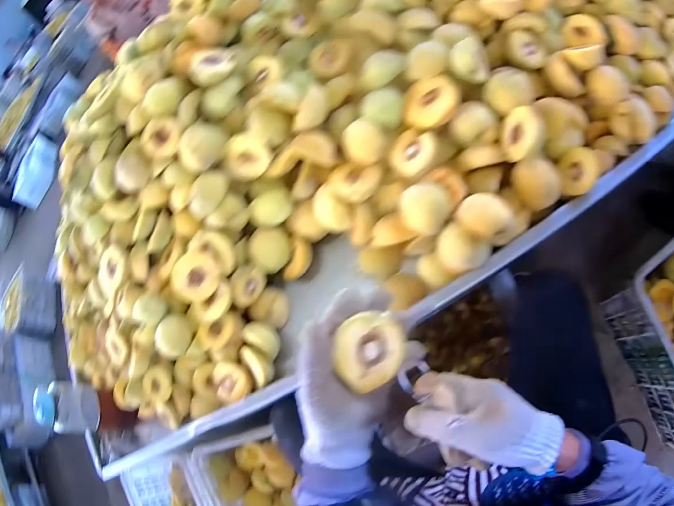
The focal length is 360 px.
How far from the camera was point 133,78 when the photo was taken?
0.442m

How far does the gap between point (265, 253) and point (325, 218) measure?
111 mm

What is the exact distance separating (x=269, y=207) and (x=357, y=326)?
277 mm

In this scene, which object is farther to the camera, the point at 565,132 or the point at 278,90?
the point at 278,90

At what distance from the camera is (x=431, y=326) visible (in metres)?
0.795

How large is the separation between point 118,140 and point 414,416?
610 mm

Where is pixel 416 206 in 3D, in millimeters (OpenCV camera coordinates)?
(98, -57, 428)

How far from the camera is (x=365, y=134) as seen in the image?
1.520ft

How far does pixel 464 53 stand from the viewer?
394 millimetres

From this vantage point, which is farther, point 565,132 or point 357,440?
point 565,132

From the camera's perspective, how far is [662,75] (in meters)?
0.339

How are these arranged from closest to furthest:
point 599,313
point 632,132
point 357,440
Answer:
1. point 357,440
2. point 632,132
3. point 599,313

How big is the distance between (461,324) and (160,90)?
776 millimetres

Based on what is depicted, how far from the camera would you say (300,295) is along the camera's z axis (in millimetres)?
574

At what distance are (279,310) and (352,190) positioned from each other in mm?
222

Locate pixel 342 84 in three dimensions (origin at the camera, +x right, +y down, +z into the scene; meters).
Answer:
(0.003, -0.240, 0.471)

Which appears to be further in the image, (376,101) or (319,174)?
(319,174)

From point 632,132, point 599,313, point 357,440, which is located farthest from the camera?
point 599,313

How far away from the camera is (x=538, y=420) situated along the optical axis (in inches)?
8.99

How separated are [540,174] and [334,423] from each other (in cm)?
36.7

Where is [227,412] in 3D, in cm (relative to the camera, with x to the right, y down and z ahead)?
(-17.9, 24.9, 50.3)

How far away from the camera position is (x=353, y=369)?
0.992 ft

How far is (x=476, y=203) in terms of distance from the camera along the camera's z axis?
0.386 meters
